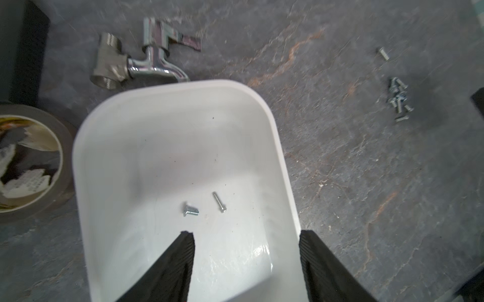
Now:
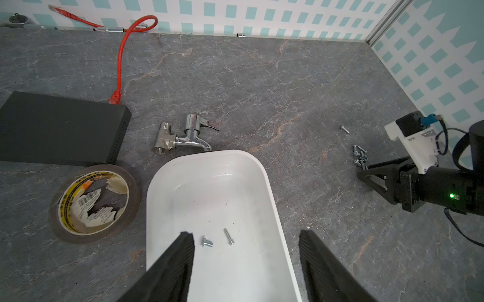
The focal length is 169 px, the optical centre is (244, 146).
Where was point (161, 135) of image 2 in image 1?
[102, 56]
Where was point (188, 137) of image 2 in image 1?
[150, 60]
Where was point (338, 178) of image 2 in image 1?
[365, 123]
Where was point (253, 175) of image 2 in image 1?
[252, 121]
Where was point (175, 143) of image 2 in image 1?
[129, 69]
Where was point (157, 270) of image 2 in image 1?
on the gripper
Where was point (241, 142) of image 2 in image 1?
[235, 71]
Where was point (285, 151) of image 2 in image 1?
[298, 85]
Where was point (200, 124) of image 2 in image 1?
[169, 39]
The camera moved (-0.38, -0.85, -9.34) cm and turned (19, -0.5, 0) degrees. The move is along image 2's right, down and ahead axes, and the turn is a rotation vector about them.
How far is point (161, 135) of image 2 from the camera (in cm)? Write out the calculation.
Same point in image 1: (102, 56)
Lens distortion: small, but non-square pixels can throw off triangulation
Estimated depth ≈ 28.9 cm
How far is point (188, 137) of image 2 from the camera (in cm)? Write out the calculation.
Same point in image 1: (150, 60)
Lens distortion: small, but non-square pixels can throw off triangulation
Estimated depth ≈ 30.0 cm
